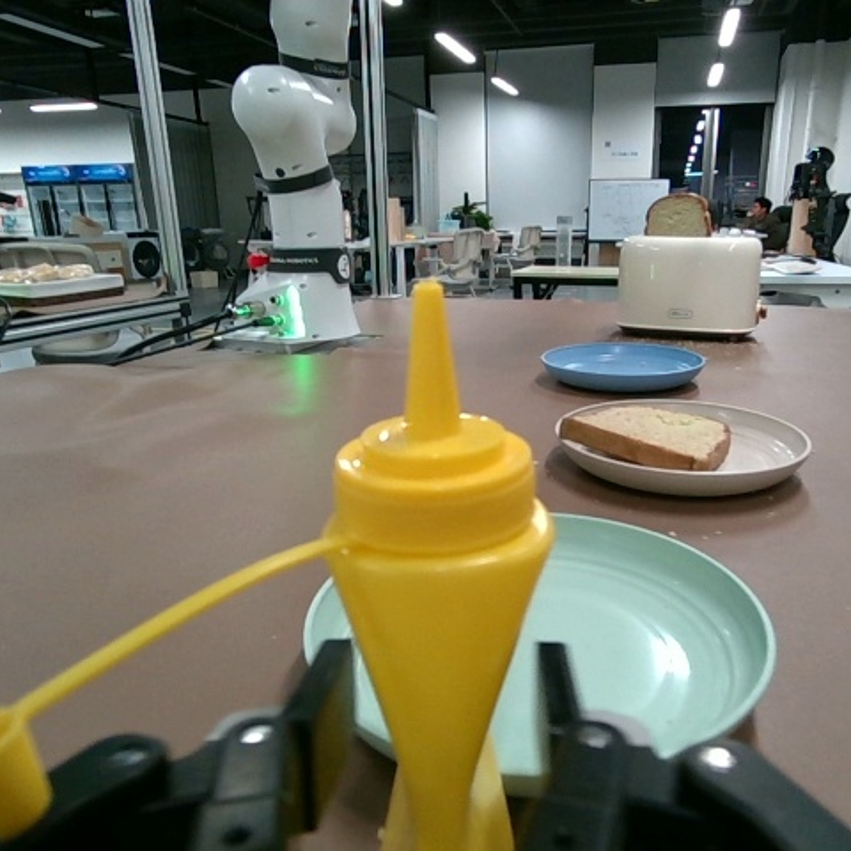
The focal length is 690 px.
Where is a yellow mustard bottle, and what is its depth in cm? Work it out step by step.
Location: (440, 522)
Edges: (332, 566), (541, 566)
Apparent size = 541 − 332 = 209 px
Actual size ≈ 3.5 cm
Distance = focal length × actual size / apparent size = 690 × 3.5 / 209 = 11.6 cm
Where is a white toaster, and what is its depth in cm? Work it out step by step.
Location: (692, 284)
Edges: (619, 285), (759, 285)
Apparent size = 759 − 619 = 140 px
Actual size ≈ 22.9 cm
Distance = focal length × actual size / apparent size = 690 × 22.9 / 140 = 112.9 cm
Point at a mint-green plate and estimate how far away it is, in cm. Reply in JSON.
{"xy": [672, 648], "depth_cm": 30.8}
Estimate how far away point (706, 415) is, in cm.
62.9
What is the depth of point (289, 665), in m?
0.303
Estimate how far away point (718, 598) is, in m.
0.325
